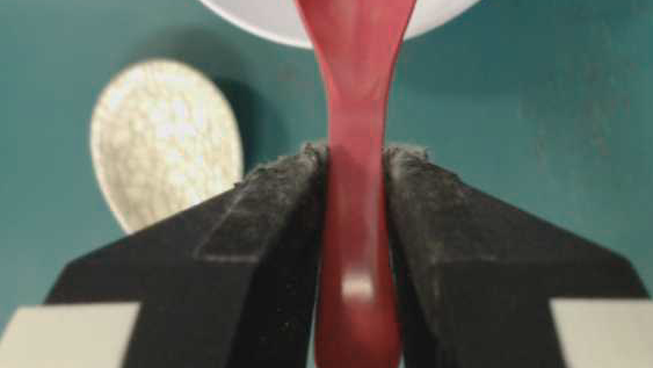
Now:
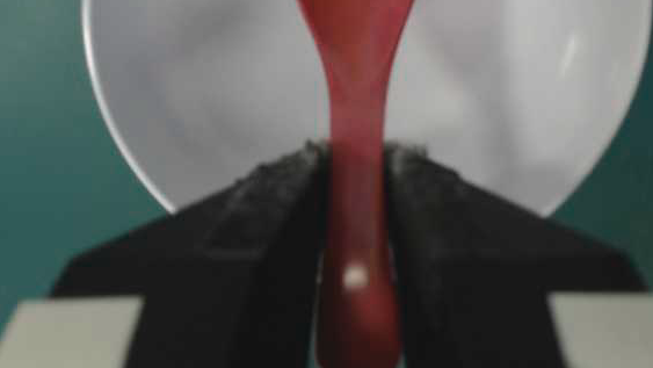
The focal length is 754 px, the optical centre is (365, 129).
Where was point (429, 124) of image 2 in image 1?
out of view
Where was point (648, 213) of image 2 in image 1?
[572, 19]
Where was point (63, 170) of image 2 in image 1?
out of view
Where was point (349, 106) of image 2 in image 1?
moved
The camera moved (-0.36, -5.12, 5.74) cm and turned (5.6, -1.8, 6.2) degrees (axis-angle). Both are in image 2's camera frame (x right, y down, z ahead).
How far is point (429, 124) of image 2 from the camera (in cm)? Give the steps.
Same point in image 1: out of view, so can't triangulate
Depth ~ 24.7 cm
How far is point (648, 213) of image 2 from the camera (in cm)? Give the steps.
Same point in image 1: (572, 19)
Lens distortion: small
Without the rotation = (572, 19) rotated by (-5.6, 1.8, -6.2) degrees = (586, 70)
Parallax in y = 70 - 213 = -143 px
Pixels from centre = 70 - 129 = -59 px
Depth = (focal length * move down - pixels from centre * move ahead) / parallax = (754 * (-5.12) - (-59) * 5.74) / (-143) = (-3860.48 - (-338.66)) / (-143) = -3521.82 / (-143) = 24.6 cm
